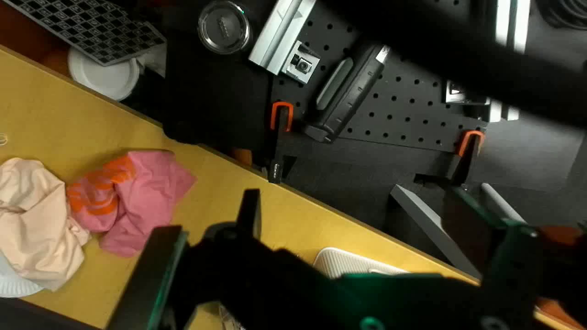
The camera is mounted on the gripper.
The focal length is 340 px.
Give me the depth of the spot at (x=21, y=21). The camera is 58.8cm from the spot at (x=21, y=21).
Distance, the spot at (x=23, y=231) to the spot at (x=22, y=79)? Roughly 25.1cm in a straight line.
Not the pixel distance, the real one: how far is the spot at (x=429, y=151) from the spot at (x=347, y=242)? Approximately 23.7cm.
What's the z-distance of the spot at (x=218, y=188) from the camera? 63.0cm.
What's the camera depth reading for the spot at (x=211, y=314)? About 70.9cm from the camera.
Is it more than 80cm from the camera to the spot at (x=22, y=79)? No.
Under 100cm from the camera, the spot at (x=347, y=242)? Yes.
